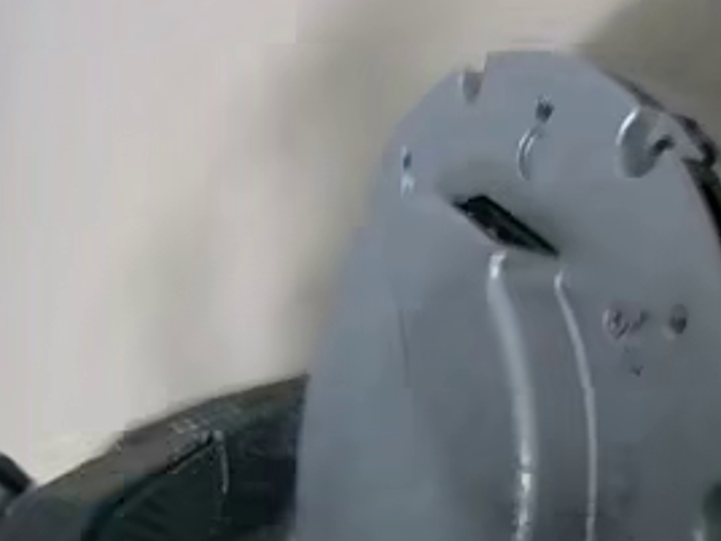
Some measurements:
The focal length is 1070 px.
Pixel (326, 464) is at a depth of 4.9 in.
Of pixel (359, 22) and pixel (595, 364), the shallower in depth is pixel (595, 364).
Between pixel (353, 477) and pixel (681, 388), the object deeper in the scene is pixel (353, 477).
